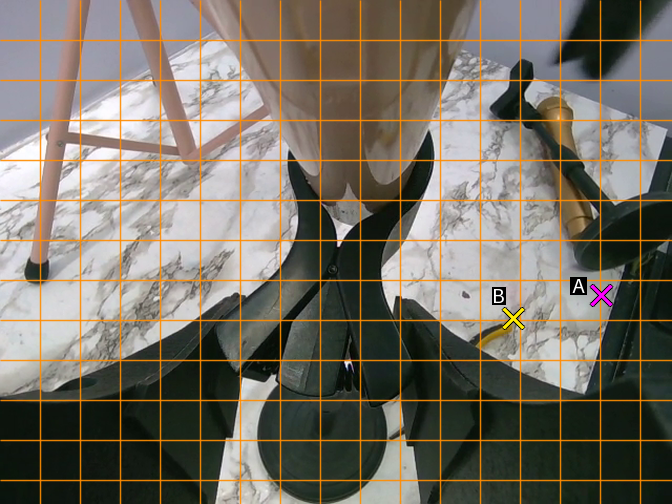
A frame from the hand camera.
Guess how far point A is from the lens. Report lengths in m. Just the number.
0.450

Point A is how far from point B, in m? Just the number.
0.111

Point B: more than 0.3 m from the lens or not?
Yes

